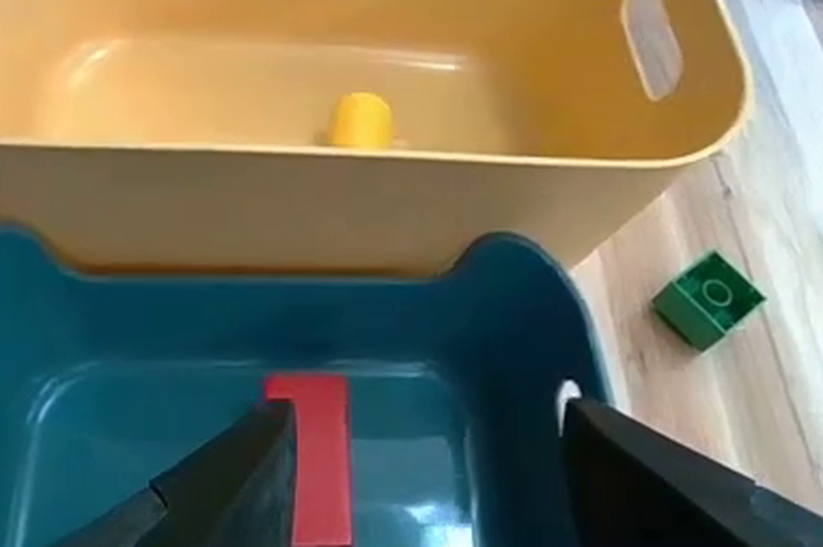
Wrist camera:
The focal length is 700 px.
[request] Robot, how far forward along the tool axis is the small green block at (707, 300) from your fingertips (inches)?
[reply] 7.4 inches
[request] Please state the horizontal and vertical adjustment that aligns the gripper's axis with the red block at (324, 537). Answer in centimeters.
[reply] left 2.3 centimeters, down 9.1 centimeters
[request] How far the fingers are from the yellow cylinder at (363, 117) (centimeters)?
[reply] 22.9 centimeters
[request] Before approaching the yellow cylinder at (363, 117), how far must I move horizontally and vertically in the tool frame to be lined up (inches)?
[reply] left 0.4 inches, up 1.1 inches
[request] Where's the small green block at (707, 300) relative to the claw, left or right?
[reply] right
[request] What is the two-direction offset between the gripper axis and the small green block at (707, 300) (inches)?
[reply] right 5.5 inches, down 1.8 inches
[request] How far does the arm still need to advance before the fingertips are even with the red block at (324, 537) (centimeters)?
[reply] 8.8 centimeters
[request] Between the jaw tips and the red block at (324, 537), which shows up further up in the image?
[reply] the jaw tips
